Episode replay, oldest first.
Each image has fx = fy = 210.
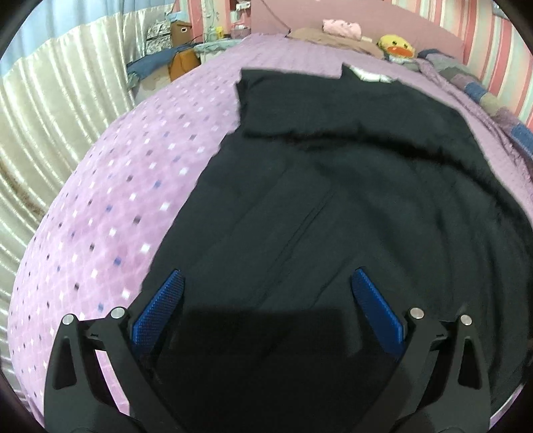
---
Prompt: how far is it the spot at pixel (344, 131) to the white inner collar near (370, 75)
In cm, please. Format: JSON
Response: {"result_cm": 37.1}

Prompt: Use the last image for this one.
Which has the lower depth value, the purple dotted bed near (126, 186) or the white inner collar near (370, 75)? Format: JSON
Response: {"result": "purple dotted bed"}

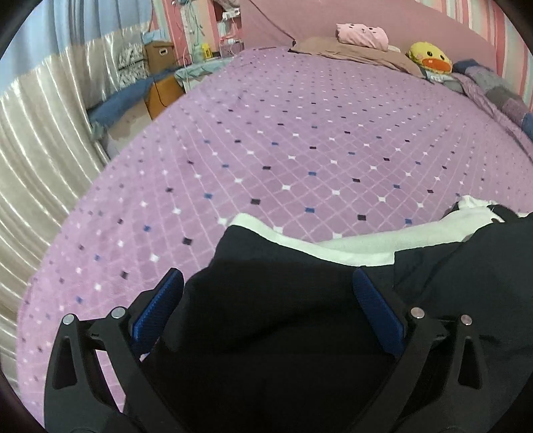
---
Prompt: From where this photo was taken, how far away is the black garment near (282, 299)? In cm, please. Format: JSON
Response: {"result_cm": 11.9}

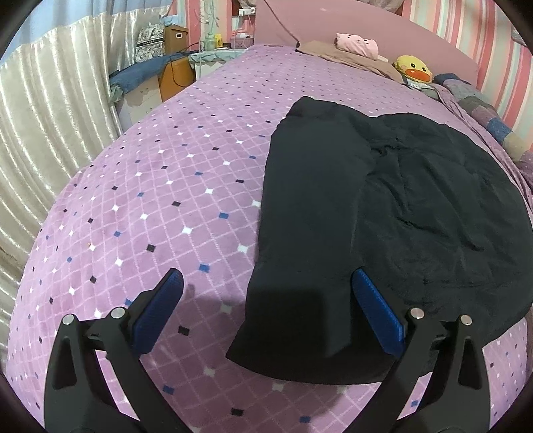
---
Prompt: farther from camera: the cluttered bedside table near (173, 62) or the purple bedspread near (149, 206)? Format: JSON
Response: {"result": "cluttered bedside table"}

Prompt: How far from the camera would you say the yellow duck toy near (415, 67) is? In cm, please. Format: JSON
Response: {"result_cm": 84.0}

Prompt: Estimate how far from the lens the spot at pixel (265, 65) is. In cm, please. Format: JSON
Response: {"result_cm": 65.3}

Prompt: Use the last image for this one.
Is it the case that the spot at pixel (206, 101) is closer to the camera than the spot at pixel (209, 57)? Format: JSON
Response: {"result": true}

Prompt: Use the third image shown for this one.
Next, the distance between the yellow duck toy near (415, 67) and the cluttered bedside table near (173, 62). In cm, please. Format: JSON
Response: {"result_cm": 168.7}

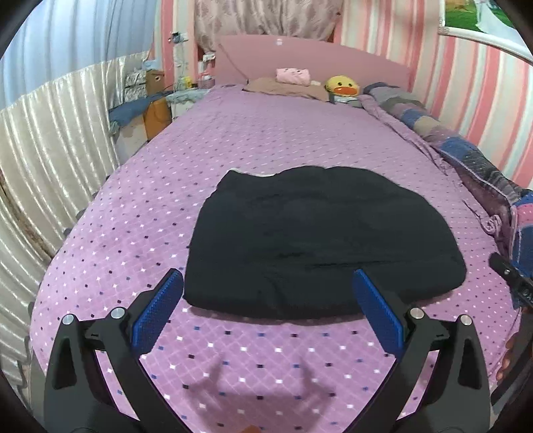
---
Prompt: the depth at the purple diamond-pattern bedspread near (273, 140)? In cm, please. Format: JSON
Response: {"result_cm": 84.8}

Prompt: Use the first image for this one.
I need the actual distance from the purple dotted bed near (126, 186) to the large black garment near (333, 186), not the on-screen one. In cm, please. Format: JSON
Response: {"result_cm": 27.1}

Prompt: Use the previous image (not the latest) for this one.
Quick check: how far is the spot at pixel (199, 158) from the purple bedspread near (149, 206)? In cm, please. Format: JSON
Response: {"result_cm": 9.9}

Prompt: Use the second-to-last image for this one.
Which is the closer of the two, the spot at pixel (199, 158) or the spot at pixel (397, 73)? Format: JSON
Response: {"result": "spot at pixel (199, 158)"}

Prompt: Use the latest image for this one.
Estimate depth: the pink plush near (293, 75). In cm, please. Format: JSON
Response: {"result_cm": 146.2}

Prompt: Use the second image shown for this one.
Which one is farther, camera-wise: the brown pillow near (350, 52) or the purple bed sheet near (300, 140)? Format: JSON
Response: {"result": "brown pillow"}

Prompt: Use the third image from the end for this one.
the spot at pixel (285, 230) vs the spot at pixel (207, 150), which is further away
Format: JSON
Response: {"result": "spot at pixel (207, 150)"}

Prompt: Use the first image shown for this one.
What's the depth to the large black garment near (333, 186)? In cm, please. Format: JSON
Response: {"result_cm": 21.3}

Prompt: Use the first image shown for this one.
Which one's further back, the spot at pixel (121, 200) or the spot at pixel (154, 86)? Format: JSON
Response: {"result": "spot at pixel (154, 86)"}

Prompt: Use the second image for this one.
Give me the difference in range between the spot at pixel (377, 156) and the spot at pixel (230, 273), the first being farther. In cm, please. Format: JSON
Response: {"result_cm": 9.9}

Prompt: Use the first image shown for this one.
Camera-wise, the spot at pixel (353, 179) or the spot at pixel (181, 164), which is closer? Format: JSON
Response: {"result": "spot at pixel (353, 179)"}

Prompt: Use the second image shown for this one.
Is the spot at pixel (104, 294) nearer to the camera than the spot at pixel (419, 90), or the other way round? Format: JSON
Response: {"result": "spot at pixel (104, 294)"}

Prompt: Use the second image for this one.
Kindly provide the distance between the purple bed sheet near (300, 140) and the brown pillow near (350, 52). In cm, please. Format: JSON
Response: {"result_cm": 89.1}

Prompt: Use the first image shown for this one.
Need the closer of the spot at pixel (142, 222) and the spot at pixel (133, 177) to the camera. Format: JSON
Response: {"result": "spot at pixel (142, 222)"}

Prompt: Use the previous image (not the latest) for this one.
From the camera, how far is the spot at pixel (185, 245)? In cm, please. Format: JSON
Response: {"result_cm": 18.9}

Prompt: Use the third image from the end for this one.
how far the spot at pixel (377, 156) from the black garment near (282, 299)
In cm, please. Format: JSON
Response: {"result_cm": 21.9}

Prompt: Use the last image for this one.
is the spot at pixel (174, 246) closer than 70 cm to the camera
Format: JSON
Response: {"result": true}

